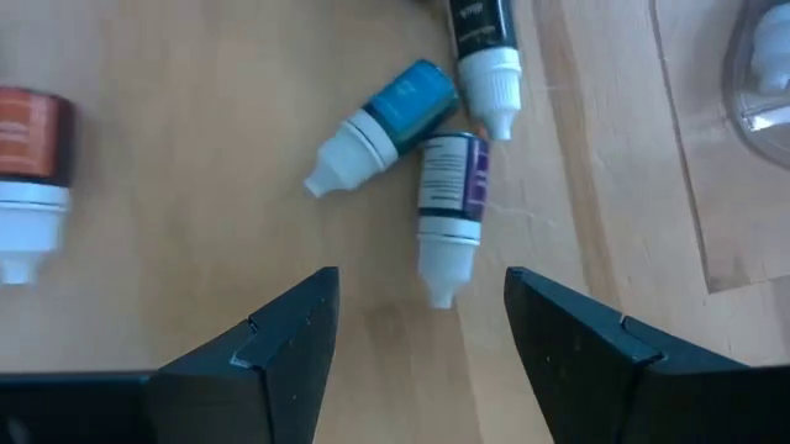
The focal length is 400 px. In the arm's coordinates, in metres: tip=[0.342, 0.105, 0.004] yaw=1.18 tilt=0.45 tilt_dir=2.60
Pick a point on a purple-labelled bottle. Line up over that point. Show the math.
Purple-labelled bottle: pixel (447, 211)
Spot straight below the gripper: (432, 288)
Gap right in the image: about 0.003 m
Gap up in the image: about 0.021 m
Image right, in the arm's axes = (cos(yaw), sin(yaw)) = (cos(1.18), sin(1.18)) = (0.381, 0.925)
Image up, in the arm's axes = (-sin(yaw), cos(yaw)) = (-0.925, 0.381)
Move = gap right * image right + gap up * image up = 0.003 * (0.381, 0.925) + 0.021 * (-0.925, 0.381) = (-0.018, 0.011) m
Goal = tip + move = (0.342, 0.105) + (-0.018, 0.011) = (0.324, 0.116) m
Length of the move = sqrt((-0.018)^2 + 0.011^2) = 0.021 m
Lined up before moving (within 0.02 m)? 0.021 >= 0.02, so no
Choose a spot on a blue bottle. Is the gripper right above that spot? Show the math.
Blue bottle: pixel (379, 123)
Spot straight below the gripper: (432, 288)
Gap right in the image: about -0.015 m
Gap up in the image: about 0.044 m
Image right, in the arm's axes = (cos(yaw), sin(yaw)) = (cos(1.18), sin(1.18)) = (0.381, 0.925)
Image up, in the arm's axes = (-sin(yaw), cos(yaw)) = (-0.925, 0.381)
Move = gap right * image right + gap up * image up = -0.015 * (0.381, 0.925) + 0.044 * (-0.925, 0.381) = (-0.046, 0.003) m
Goal = tip + move = (0.342, 0.105) + (-0.046, 0.003) = (0.296, 0.108) m
Length of the move = sqrt((-0.046)^2 + 0.003^2) = 0.046 m
Lined up (within 0.02 m)? 0.046 >= 0.02, so no
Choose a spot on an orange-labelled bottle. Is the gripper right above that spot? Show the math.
Orange-labelled bottle: pixel (26, 160)
Spot straight below the gripper: (432, 288)
Gap right in the image: about -0.099 m
Gap up in the image: about 0.031 m
Image right, in the arm's axes = (cos(yaw), sin(yaw)) = (cos(1.18), sin(1.18)) = (0.381, 0.925)
Image up, in the arm's axes = (-sin(yaw), cos(yaw)) = (-0.925, 0.381)
Move = gap right * image right + gap up * image up = -0.099 * (0.381, 0.925) + 0.031 * (-0.925, 0.381) = (-0.066, -0.080) m
Goal = tip + move = (0.342, 0.105) + (-0.066, -0.080) = (0.276, 0.025) m
Length of the move = sqrt((-0.066)^2 + (-0.080)^2) = 0.104 m
Lined up (within 0.02 m)? 0.104 >= 0.02, so no
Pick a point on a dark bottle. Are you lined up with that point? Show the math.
Dark bottle: pixel (479, 36)
Spot straight below the gripper: (432, 288)
Gap right in the image: about 0.013 m
Gap up in the image: about 0.070 m
Image right, in the arm's axes = (cos(yaw), sin(yaw)) = (cos(1.18), sin(1.18)) = (0.381, 0.925)
Image up, in the arm's axes = (-sin(yaw), cos(yaw)) = (-0.925, 0.381)
Move = gap right * image right + gap up * image up = 0.013 * (0.381, 0.925) + 0.070 * (-0.925, 0.381) = (-0.060, 0.039) m
Goal = tip + move = (0.342, 0.105) + (-0.060, 0.039) = (0.282, 0.144) m
Length of the move = sqrt((-0.060)^2 + 0.039^2) = 0.072 m
Lined up (within 0.02 m)? 0.072 >= 0.02, so no
